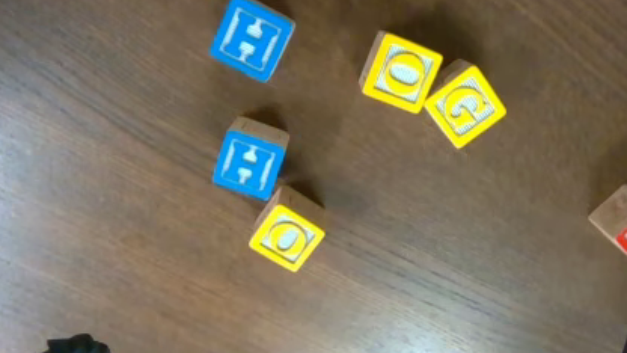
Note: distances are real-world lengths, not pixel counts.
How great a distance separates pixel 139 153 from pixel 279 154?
88 millimetres

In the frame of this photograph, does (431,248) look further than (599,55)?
Yes

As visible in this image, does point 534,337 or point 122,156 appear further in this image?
point 534,337

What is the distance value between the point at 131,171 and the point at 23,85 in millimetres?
70

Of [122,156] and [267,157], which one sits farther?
[122,156]

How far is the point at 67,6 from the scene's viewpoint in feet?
0.845

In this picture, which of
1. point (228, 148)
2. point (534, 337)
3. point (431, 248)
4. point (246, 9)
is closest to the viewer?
point (246, 9)

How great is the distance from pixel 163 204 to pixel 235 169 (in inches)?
2.63

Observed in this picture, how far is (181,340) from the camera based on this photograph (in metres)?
0.324

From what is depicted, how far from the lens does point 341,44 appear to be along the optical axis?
0.258 m

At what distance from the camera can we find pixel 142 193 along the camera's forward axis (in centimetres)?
29.0

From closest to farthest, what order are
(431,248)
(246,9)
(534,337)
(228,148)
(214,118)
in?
(246,9)
(228,148)
(214,118)
(431,248)
(534,337)

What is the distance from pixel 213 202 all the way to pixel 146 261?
5.8cm

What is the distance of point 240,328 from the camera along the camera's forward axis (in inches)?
12.57

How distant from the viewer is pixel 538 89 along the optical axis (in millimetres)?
261

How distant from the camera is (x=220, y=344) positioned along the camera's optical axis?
0.324 metres

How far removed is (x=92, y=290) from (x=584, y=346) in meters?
0.324

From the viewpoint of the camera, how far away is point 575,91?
0.260 metres

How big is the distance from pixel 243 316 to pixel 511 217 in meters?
0.179

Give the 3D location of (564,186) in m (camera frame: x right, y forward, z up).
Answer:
(0.149, 0.279, -0.006)

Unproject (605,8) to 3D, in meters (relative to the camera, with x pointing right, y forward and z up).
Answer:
(0.153, 0.246, 0.088)

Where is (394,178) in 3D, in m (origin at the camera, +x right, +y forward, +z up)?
(0.047, 0.281, -0.001)

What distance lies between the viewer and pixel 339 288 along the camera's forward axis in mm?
307
